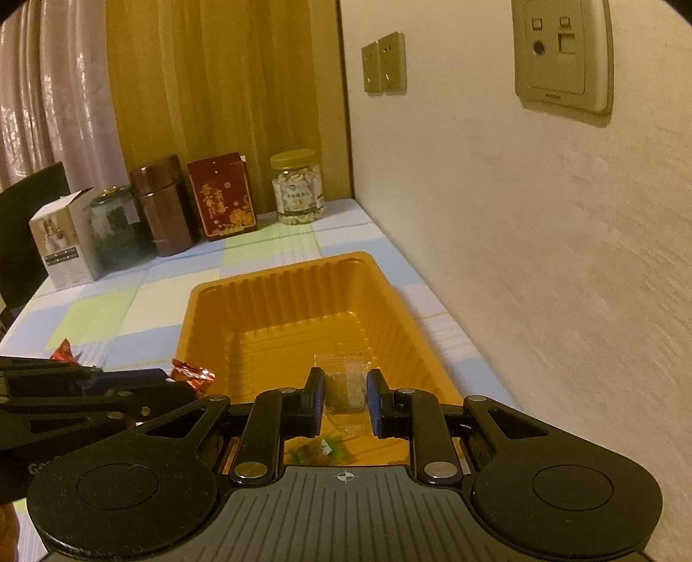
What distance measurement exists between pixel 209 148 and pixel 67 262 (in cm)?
40.2

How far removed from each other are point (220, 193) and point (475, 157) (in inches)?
18.65

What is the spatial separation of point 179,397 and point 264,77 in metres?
0.64

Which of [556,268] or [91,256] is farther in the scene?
[91,256]

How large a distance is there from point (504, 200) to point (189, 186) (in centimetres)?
59.6

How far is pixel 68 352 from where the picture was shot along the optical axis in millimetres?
343

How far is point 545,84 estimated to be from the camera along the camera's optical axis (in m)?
0.14

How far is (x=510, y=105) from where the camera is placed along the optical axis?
0.19 metres

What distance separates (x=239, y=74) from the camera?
1.698 feet

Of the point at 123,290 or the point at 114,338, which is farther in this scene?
the point at 123,290

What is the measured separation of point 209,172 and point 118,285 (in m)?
0.28

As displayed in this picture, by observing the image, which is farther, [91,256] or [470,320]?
[91,256]

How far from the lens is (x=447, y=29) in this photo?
219 mm

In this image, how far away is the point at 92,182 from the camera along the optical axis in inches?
46.95

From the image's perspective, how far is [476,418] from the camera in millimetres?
75

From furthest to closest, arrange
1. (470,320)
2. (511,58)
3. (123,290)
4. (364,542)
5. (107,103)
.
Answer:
(107,103)
(123,290)
(470,320)
(511,58)
(364,542)

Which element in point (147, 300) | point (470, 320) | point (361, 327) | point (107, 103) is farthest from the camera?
point (107, 103)

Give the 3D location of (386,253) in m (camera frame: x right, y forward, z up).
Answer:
(0.067, 0.509, 0.074)

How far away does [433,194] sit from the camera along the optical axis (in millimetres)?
361

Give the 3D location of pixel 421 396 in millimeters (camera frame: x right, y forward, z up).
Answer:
(23, 91, -29)

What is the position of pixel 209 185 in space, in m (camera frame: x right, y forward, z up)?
(-0.255, 0.549, 0.215)

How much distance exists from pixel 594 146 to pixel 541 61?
2.67 inches

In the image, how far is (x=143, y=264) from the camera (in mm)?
580
